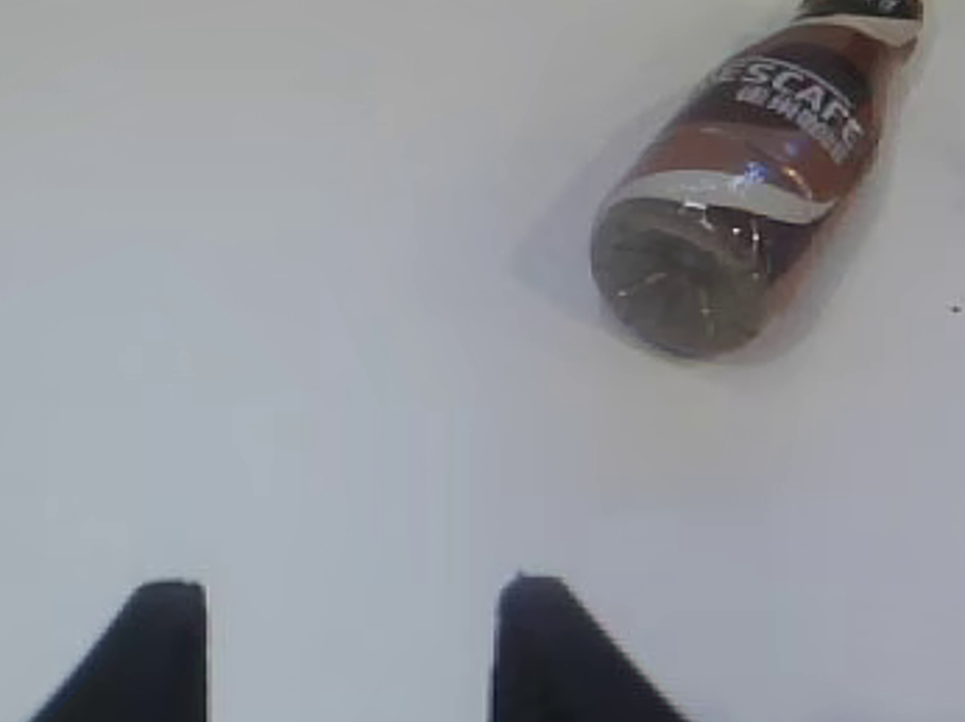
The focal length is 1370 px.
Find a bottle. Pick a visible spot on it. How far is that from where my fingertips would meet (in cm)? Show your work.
Where the fingertips would meet: at (349, 677), depth ≈ 12.0 cm
Bottle: at (720, 216), depth ≈ 36.5 cm
Forward = object depth − fingertip depth = 36.5 − 12.0 = 24.5 cm
Right of the fingertips ≈ 10.3 cm
Down from the fingertips ≈ -5.8 cm
Total distance = √(forward² + right² + down²) = √(24.5² + 10.3² + (-5.8)²) = 27.2 cm
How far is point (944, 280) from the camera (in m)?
0.42
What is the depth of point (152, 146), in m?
0.47
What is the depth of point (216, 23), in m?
0.51
